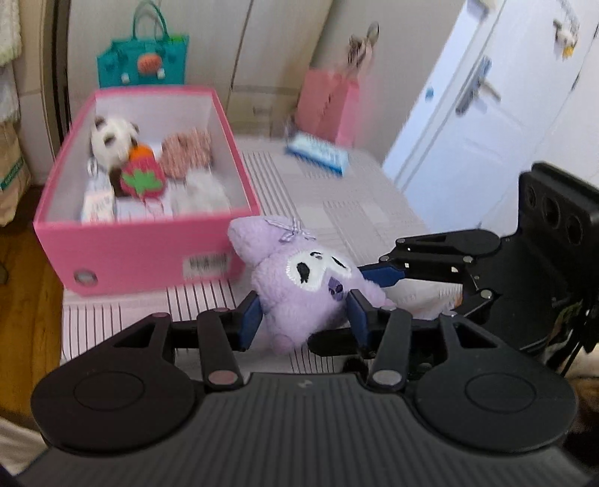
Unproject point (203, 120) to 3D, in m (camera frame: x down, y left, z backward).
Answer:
(-0.186, 0.168, -0.425)

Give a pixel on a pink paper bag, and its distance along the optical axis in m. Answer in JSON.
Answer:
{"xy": [326, 107], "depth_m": 0.968}

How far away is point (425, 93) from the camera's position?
2.232 feet

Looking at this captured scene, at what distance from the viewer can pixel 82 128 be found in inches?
10.33

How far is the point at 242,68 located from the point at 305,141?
732 mm

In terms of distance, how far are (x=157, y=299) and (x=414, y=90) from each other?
808 mm

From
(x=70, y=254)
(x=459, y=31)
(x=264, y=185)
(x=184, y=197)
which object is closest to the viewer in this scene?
(x=70, y=254)

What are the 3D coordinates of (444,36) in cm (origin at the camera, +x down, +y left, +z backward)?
(-53.7, -39.1, -55.7)

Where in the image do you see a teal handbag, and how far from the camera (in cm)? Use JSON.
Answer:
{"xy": [142, 64], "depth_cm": 63.3}

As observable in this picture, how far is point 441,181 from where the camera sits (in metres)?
1.00

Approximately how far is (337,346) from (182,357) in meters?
0.17

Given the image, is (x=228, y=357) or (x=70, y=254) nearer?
(x=228, y=357)

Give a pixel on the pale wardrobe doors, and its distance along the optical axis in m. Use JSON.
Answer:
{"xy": [262, 45], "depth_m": 0.976}

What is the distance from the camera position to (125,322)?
23.2cm

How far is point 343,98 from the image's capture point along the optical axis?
33.83 inches

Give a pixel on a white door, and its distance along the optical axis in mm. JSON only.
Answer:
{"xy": [487, 112], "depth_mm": 783}

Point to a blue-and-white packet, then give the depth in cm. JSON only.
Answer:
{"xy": [318, 153], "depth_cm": 54.1}

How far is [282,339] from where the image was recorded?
0.448 ft

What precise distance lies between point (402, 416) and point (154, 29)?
1161 mm

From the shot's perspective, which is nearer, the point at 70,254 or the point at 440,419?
the point at 440,419

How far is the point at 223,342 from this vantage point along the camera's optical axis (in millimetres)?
80

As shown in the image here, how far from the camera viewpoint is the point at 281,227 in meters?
0.17
